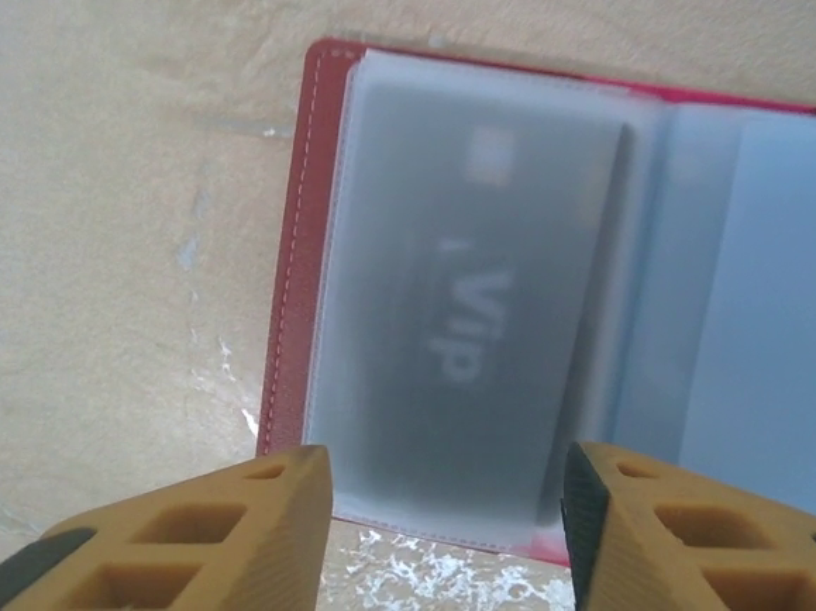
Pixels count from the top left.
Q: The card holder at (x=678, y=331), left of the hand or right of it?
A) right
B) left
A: A
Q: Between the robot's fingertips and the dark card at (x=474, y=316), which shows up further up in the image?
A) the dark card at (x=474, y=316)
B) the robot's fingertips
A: A
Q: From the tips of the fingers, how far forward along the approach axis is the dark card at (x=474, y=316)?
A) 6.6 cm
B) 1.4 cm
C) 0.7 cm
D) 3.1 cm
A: D
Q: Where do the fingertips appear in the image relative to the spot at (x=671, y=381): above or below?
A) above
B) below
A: B
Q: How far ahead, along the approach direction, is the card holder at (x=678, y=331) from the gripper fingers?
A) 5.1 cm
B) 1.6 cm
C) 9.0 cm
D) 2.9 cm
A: D
